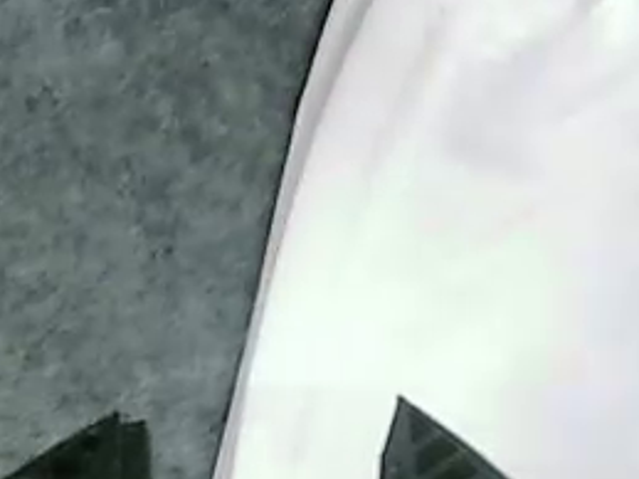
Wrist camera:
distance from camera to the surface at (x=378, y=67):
17.4cm
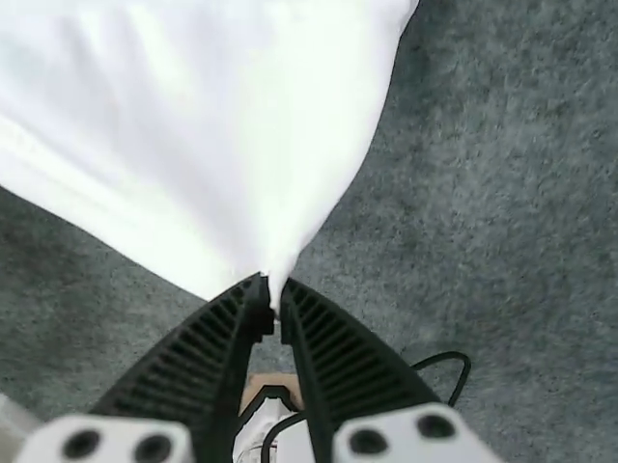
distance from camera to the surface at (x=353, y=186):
20.8cm
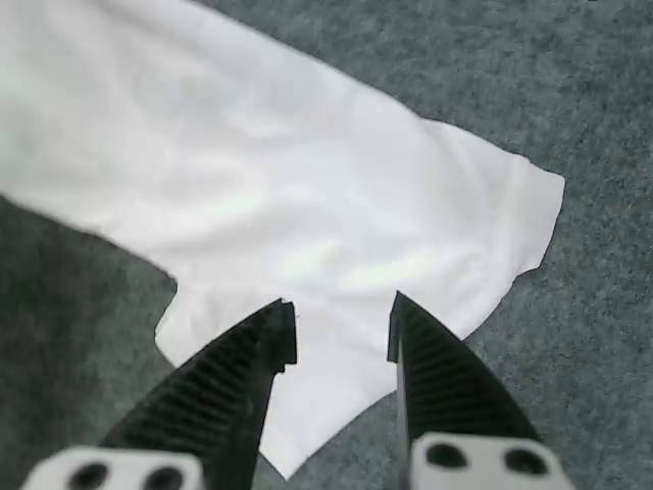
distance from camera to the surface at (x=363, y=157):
24.0cm
